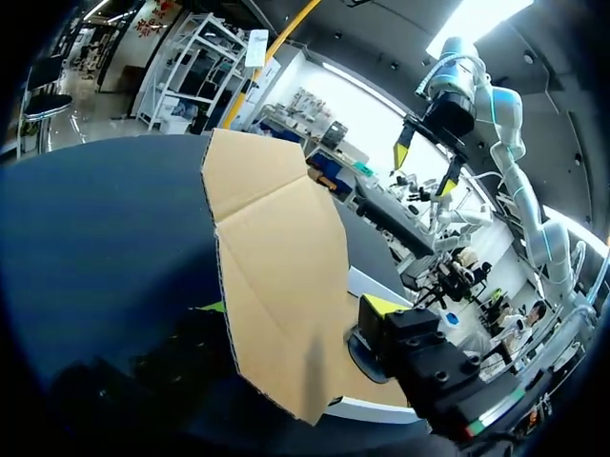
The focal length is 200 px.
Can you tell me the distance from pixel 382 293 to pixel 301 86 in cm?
526.7

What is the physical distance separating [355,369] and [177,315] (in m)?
0.182

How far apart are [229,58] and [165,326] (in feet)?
12.488

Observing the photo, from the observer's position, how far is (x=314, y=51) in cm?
348.7

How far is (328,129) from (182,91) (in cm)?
306.2

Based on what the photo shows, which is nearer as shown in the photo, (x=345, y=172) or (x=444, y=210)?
(x=444, y=210)

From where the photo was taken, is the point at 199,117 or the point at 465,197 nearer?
the point at 465,197

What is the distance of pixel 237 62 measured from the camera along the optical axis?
98.52 inches

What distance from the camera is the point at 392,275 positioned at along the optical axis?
447 mm

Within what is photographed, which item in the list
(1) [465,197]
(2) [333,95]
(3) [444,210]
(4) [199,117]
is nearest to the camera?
(3) [444,210]

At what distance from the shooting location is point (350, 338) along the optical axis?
0.206 metres

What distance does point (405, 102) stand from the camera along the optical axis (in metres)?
3.484

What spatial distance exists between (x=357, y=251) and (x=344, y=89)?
4953 millimetres

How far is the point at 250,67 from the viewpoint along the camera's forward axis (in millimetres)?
692

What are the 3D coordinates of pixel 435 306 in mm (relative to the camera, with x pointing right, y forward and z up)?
(2061, 2558, -1333)

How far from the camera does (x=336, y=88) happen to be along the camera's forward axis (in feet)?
13.299

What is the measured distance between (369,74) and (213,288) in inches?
194.41

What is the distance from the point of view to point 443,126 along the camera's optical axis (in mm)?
248

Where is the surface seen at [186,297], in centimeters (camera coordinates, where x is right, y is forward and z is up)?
(-10.5, 14.4, -6.5)

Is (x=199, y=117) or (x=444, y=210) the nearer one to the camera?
(x=444, y=210)

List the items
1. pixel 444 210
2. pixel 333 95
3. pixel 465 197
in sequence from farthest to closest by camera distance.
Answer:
pixel 333 95 > pixel 465 197 > pixel 444 210

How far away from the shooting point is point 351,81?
154.25 inches

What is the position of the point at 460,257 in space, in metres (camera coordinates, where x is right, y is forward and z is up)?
(3.703, 3.755, -0.824)
